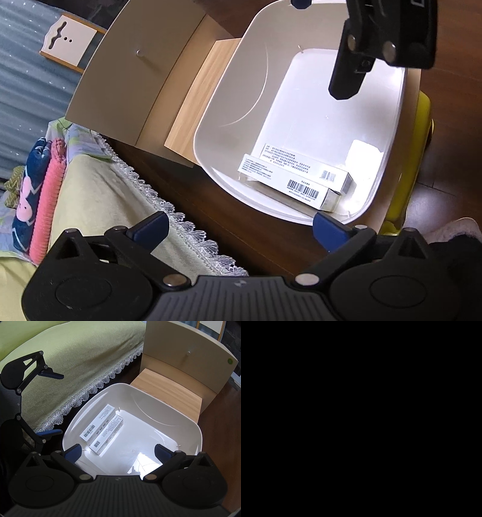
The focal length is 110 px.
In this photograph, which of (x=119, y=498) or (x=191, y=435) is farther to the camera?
(x=191, y=435)

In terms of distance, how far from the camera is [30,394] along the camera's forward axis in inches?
9.81

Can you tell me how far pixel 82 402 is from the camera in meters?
0.514

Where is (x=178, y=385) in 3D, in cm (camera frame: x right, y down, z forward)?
(27.9, -14.4, 45.0)

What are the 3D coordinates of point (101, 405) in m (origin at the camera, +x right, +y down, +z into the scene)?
(-0.045, -0.031, 0.298)

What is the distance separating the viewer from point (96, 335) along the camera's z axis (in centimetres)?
34.9

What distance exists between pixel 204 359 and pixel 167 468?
451 mm

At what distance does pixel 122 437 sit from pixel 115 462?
0.260 feet

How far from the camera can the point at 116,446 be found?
324mm

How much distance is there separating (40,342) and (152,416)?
1.665 feet

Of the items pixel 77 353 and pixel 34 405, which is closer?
pixel 34 405

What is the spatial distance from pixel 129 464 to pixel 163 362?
17.00 inches

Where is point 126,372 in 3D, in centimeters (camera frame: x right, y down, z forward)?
(6.5, -34.8, 82.4)

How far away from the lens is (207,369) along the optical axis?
1.011ft

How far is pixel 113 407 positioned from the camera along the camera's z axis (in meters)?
0.311

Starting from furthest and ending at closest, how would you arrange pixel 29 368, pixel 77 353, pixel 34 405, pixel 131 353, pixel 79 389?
pixel 131 353 → pixel 79 389 → pixel 77 353 → pixel 34 405 → pixel 29 368

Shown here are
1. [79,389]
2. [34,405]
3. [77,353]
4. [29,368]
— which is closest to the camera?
[29,368]

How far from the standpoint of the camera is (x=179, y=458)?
0.074 m

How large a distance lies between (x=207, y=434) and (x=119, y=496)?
0.878m

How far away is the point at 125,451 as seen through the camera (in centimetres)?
31.6

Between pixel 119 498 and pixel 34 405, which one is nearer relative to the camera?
pixel 119 498

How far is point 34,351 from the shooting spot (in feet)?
0.813

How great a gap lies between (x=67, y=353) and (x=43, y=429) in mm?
283
